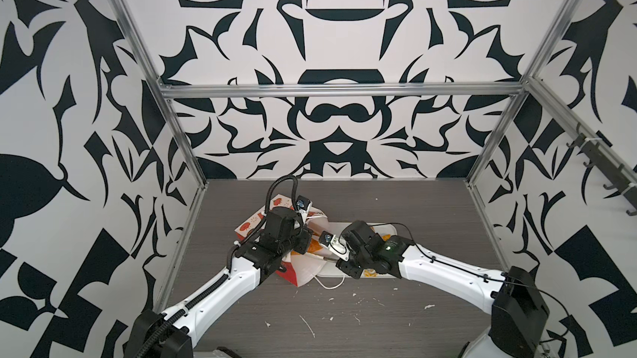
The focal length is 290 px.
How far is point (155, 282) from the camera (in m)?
0.952
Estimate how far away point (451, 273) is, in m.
0.511
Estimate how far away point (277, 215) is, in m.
0.616
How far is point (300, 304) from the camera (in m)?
0.892
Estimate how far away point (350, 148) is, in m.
1.153
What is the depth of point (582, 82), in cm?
74.7
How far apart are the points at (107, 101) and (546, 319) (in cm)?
108.2
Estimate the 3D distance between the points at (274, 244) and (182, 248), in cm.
62.5
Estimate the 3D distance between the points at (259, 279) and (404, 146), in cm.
83.5
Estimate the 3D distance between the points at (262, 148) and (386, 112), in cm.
50.3
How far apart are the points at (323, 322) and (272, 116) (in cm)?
73.4
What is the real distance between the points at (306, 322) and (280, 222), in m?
0.397
